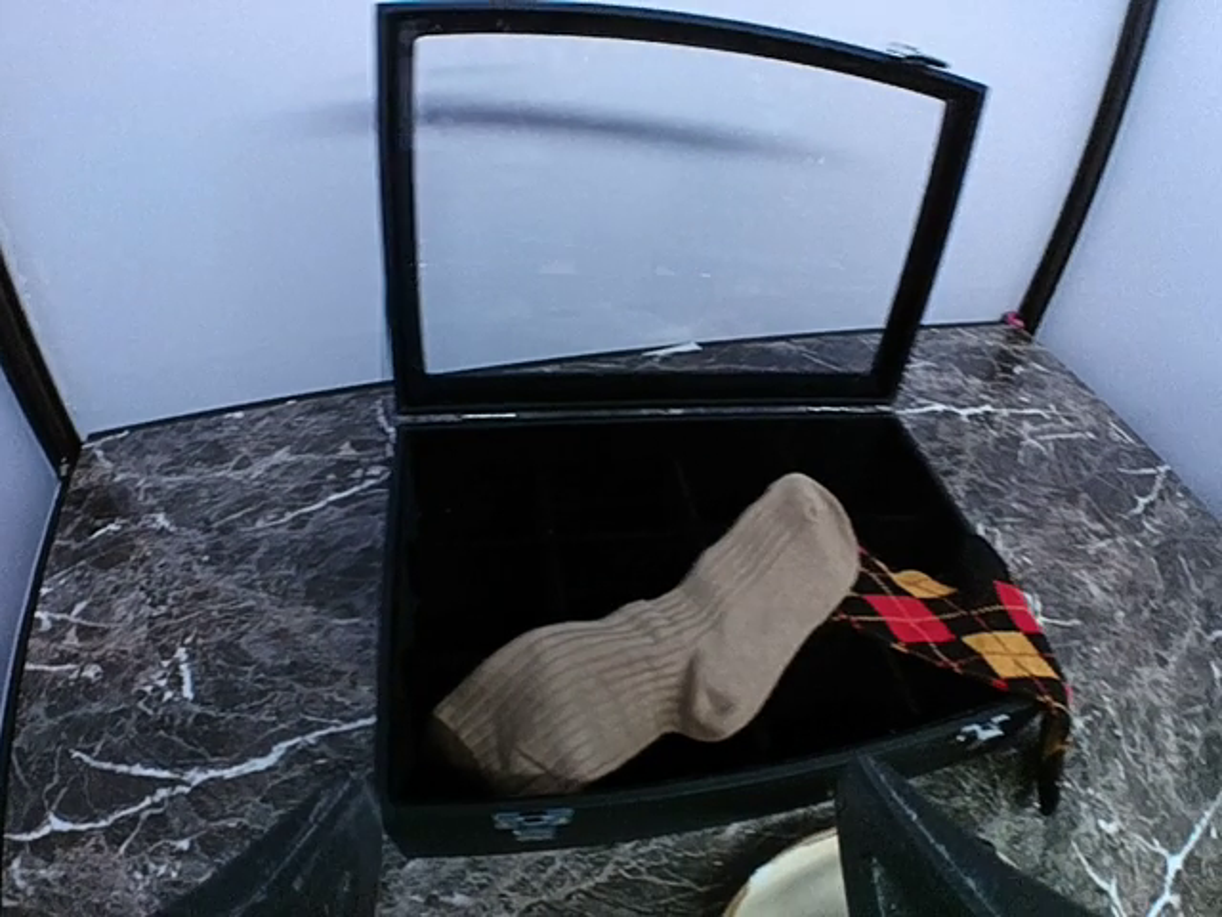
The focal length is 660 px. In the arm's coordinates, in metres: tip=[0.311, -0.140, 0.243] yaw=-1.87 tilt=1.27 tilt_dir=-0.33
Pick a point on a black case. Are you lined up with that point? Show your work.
Black case: at (562, 488)
Going straight down, the gripper lands: below the picture
Gap right in the picture ≈ -0.005 m
Gap up in the picture ≈ 0.266 m
Picture right, in the arm's axes = (cos(yaw), sin(yaw)) = (cos(-1.87), sin(-1.87)) = (-0.295, -0.956)
Picture up, in the arm's axes = (-sin(yaw), cos(yaw)) = (0.956, -0.295)
Move = gap right * picture right + gap up * picture up = -0.005 * (-0.295, -0.956) + 0.266 * (0.956, -0.295) = (0.256, -0.074) m
Goal = tip + move = (0.311, -0.140) + (0.256, -0.074) = (0.567, -0.214) m
Distance to move = sqrt(0.256^2 + (-0.074)^2) = 0.266 m
Lined up (within 0.02 m)? 0.266 >= 0.02, so no
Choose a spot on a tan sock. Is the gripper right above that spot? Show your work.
Tan sock: at (566, 702)
Going straight down, the gripper lands: below the picture
Gap right in the picture ≈ 0.000 m
Gap up in the picture ≈ 0.109 m
Picture right, in the arm's axes = (cos(yaw), sin(yaw)) = (cos(-1.87), sin(-1.87)) = (-0.295, -0.956)
Picture up, in the arm's axes = (-sin(yaw), cos(yaw)) = (0.956, -0.295)
Move = gap right * picture right + gap up * picture up = 0.000 * (-0.295, -0.956) + 0.109 * (0.956, -0.295) = (0.104, -0.032) m
Goal = tip + move = (0.311, -0.140) + (0.104, -0.032) = (0.415, -0.172) m
Distance to move = sqrt(0.104^2 + (-0.032)^2) = 0.109 m
Lined up (within 0.02 m)? 0.109 >= 0.02, so no
